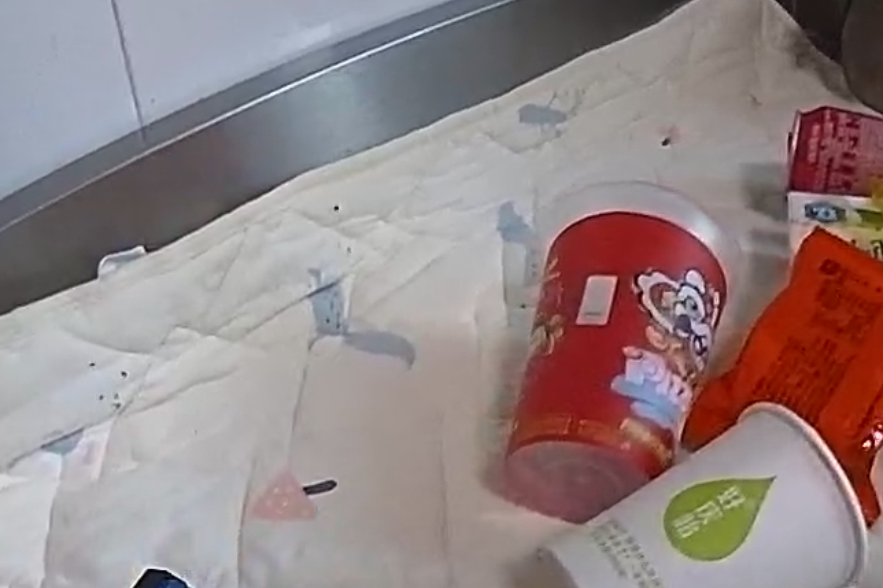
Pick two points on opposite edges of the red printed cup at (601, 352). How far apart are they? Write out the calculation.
True size ≈ 6.3 cm
Opposite edges: (531, 336), (699, 376)
Size in the image = √((699 − 531)² + (376 − 336)²) = 173 px
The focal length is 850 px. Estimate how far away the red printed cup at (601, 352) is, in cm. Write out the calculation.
Depth = focal length × true size / size in the image = 850 × 6.3 / 173 = 31.0 cm
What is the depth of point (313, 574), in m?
0.290
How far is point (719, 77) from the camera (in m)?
0.609
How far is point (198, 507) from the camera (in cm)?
31.0
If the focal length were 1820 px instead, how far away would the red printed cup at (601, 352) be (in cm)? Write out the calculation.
Depth = focal length × true size / size in the image = 1820 × 6.3 / 173 = 66.3 cm
